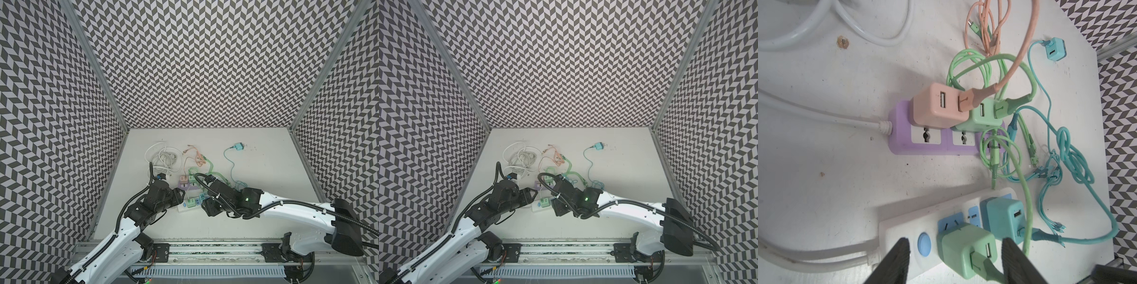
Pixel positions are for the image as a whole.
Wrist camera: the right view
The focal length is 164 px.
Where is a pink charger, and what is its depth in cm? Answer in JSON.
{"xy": [938, 108], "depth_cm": 13.6}
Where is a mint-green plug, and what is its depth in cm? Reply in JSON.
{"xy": [966, 249], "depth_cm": 14.1}
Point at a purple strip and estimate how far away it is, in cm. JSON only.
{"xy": [920, 147], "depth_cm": 17.2}
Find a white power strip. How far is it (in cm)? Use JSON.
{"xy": [902, 221], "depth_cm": 16.0}
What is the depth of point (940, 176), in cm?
21.6
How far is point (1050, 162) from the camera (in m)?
0.358
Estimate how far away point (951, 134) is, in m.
0.195
